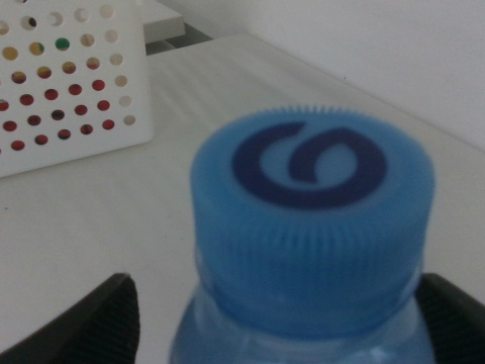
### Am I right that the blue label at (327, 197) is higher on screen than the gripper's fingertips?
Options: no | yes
yes

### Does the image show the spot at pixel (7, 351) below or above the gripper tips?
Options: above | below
below

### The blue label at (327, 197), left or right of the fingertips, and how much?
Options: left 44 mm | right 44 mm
right 44 mm

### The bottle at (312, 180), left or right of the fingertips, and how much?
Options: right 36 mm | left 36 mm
right 36 mm

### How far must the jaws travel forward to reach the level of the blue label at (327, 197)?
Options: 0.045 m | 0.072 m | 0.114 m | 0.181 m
0.181 m

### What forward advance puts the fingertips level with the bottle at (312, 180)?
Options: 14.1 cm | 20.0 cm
20.0 cm

